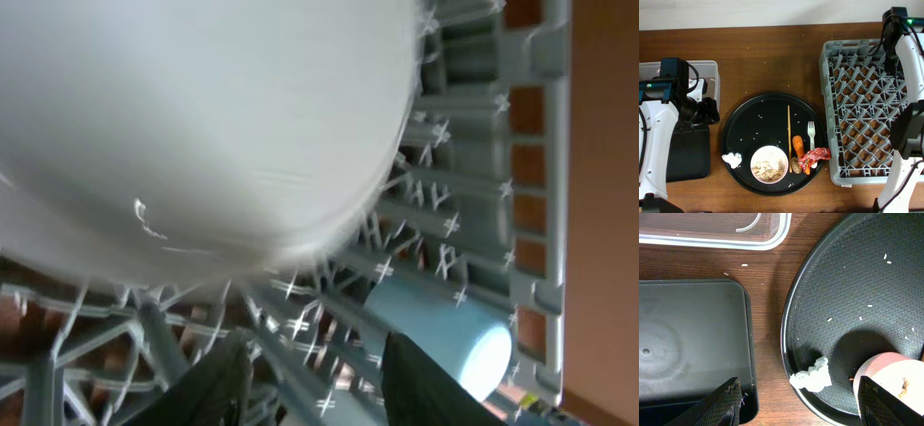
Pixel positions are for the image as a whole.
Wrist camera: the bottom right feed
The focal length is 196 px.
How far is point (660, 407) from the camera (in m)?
0.27
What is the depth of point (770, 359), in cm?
27.3
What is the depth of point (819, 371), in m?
0.26
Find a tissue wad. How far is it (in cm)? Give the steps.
Position in the image: (811, 375)
Edge pixels: (796, 389), (828, 369)
Apparent size = √((828 − 796)² + (389 − 369)²) = 38 px
True size ≈ 5.0 cm
Distance from the camera = focal length × true size ÷ apparent size = 196 × 5.0 ÷ 38 = 25.8 cm
